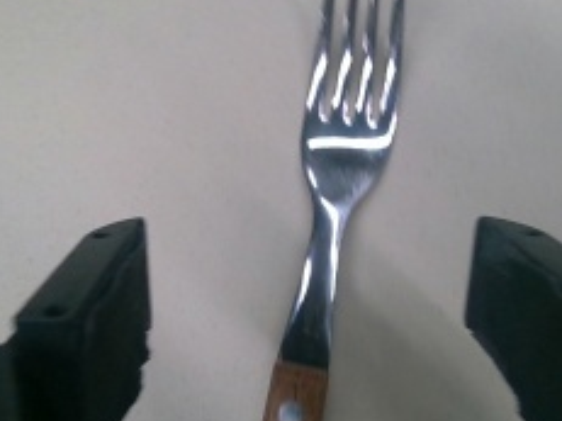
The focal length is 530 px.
the surface at (548, 205)/the surface at (215, 105) closer to camera: the surface at (548, 205)
the surface at (215, 113)/the surface at (551, 205) closer to camera: the surface at (551, 205)
the fork at pixel (329, 259)/the surface at (164, 76) closer to camera: the fork at pixel (329, 259)
the surface at (341, 300) depth from viewpoint: 14 centimeters
the surface at (208, 354) depth value: 14 centimeters
range the surface at (548, 205) to the fork at pixel (329, 259): 5 centimeters
